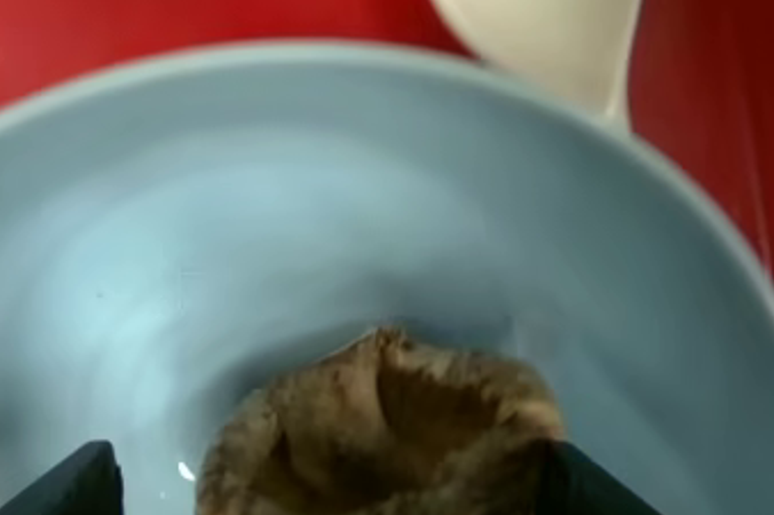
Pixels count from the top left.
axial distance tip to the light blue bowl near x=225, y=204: 2.8 cm
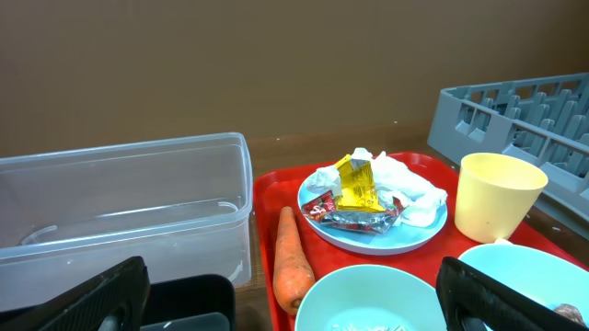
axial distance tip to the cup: 18.0 cm
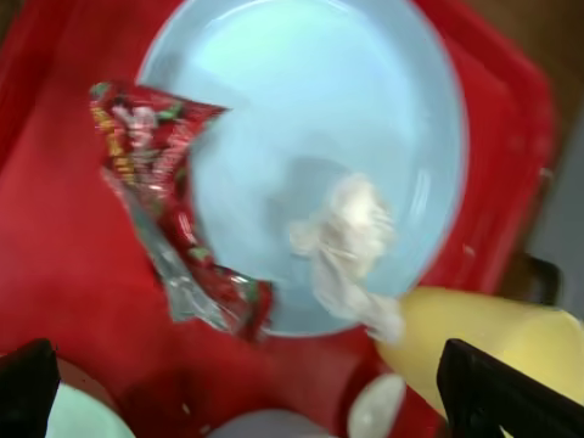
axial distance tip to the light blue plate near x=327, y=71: 15.5 cm
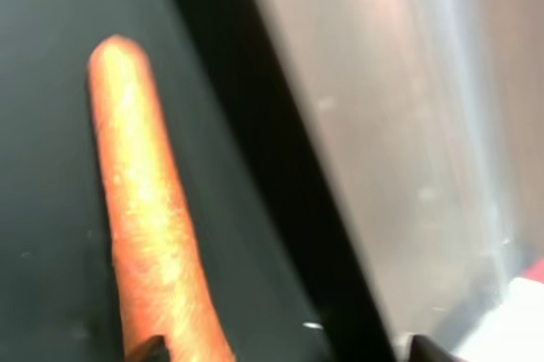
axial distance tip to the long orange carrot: 5.6 cm
